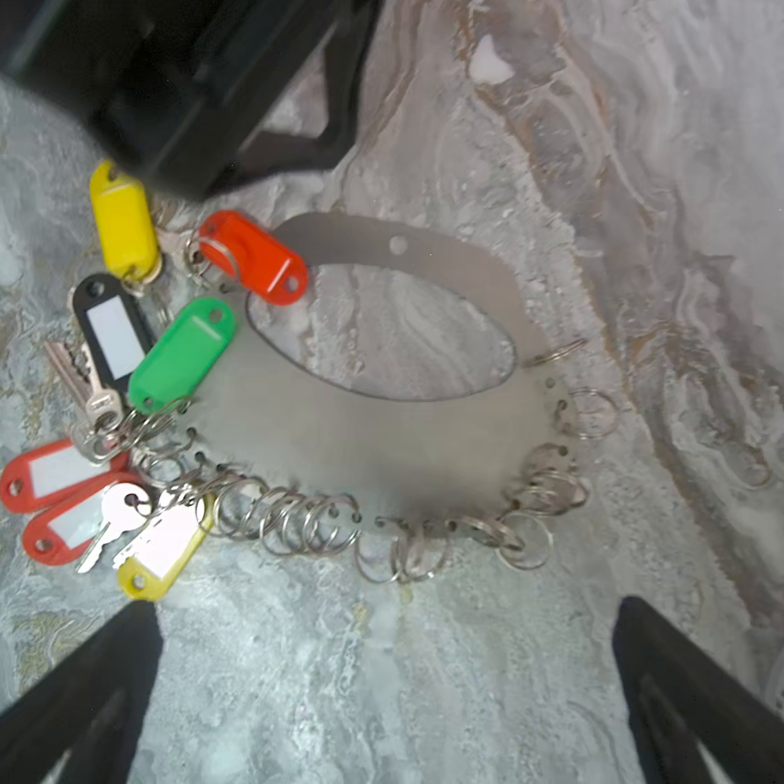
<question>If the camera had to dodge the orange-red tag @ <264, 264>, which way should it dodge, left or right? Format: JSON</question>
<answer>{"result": "right"}</answer>
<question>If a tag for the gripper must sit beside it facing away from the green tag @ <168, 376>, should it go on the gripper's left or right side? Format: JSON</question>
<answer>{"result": "right"}</answer>
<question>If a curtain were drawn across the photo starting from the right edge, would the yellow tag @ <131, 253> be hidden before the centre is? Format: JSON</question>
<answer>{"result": "no"}</answer>
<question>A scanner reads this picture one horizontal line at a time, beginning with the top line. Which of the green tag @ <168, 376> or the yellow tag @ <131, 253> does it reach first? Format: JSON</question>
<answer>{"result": "the yellow tag"}</answer>
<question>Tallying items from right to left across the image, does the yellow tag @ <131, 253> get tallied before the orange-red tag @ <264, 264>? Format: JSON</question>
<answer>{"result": "no"}</answer>
